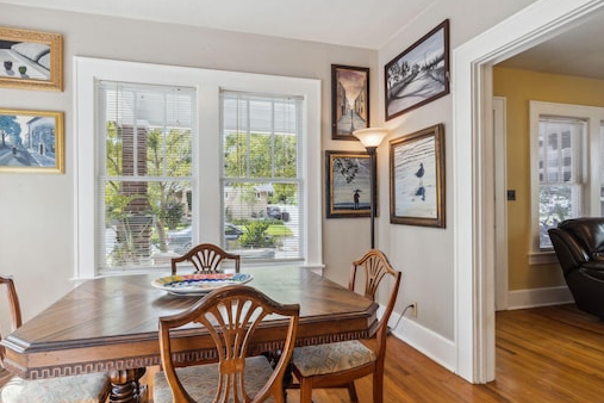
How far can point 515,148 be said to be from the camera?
13.5 ft

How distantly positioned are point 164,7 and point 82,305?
7.71 ft

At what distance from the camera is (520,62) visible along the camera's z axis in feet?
12.9

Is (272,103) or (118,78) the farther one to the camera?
(272,103)

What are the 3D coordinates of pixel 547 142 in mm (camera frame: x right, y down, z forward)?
(2966, -711, 4417)

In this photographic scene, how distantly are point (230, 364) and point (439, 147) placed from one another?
2257mm

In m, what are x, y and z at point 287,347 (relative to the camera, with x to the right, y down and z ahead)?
(-0.06, 0.52, 1.18)

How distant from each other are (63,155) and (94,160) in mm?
229

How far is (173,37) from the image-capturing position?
2874mm

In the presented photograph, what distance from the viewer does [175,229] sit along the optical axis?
9.48ft

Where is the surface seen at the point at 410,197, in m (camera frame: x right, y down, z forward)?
(0.94, -0.03, 3.07)

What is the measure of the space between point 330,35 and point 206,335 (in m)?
2.91

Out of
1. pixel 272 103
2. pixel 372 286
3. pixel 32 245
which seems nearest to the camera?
pixel 372 286

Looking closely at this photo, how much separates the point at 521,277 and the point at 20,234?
507cm

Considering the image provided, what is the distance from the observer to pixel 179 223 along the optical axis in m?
2.90

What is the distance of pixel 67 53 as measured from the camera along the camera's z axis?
2.59 meters

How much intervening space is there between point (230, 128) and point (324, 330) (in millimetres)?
2182

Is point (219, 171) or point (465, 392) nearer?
point (465, 392)

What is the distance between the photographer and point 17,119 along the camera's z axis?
245 centimetres

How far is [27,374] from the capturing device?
1.04 meters

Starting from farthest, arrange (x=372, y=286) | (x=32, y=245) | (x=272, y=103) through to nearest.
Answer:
(x=272, y=103), (x=32, y=245), (x=372, y=286)

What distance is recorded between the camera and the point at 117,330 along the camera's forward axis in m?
1.18

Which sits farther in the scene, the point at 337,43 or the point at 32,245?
the point at 337,43
